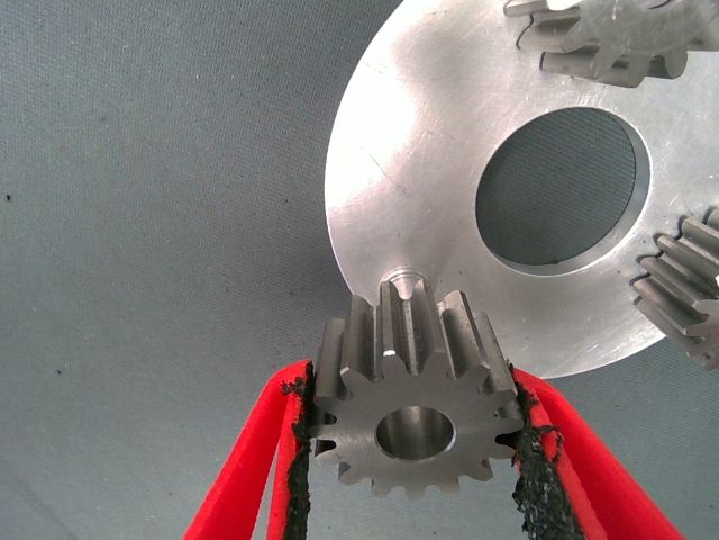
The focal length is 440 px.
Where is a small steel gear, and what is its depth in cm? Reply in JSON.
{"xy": [416, 394], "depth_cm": 7.9}
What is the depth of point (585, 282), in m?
0.144
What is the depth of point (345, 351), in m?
0.081
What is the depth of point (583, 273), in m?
0.142
